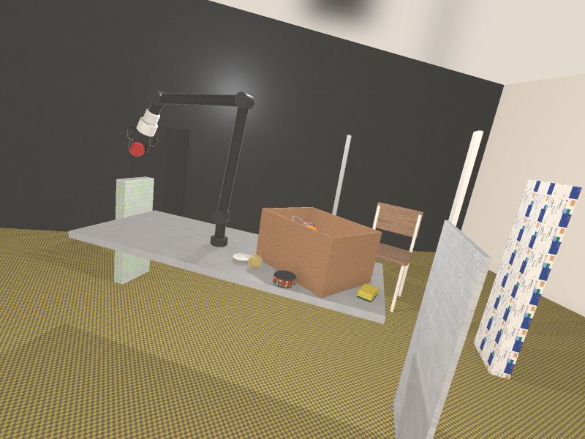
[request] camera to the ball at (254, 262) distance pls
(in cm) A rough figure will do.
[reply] ~121 cm
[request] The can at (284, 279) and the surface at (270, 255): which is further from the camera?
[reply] the surface at (270, 255)
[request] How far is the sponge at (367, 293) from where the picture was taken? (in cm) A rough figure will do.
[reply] ~112 cm
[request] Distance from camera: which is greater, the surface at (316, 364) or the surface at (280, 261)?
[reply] the surface at (316, 364)
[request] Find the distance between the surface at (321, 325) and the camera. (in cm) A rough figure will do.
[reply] ~232 cm
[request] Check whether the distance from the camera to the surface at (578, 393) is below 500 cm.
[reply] yes
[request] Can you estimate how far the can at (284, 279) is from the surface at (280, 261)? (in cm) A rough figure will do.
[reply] ~14 cm
